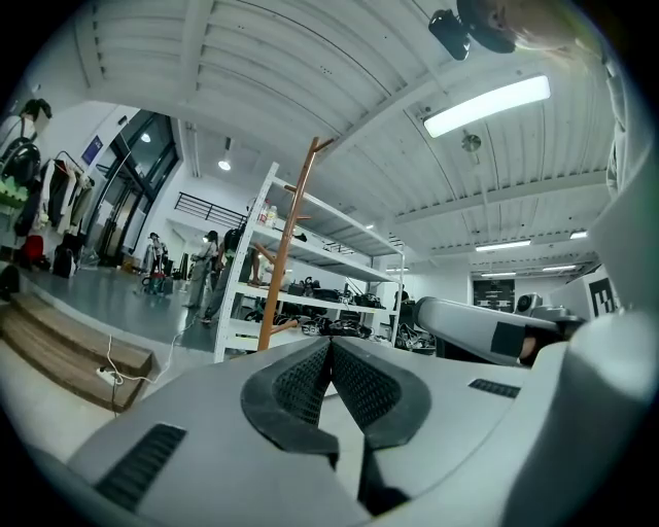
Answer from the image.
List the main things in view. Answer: Gripper jaws, white shelving, wooden stand, wooden steps, hanging clothes, ceiling lights, people
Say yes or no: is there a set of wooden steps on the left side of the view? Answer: Yes, there is.
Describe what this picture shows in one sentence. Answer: A fisheye view past a gripper's dark jaws shows a large indoor workspace with white metal shelving, a wooden coat stand, hanging clothes and a few people in the background.
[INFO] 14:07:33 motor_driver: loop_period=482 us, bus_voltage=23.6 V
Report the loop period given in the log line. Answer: 482 us
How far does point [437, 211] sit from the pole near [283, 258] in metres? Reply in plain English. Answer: The distance is about 2.8 m.
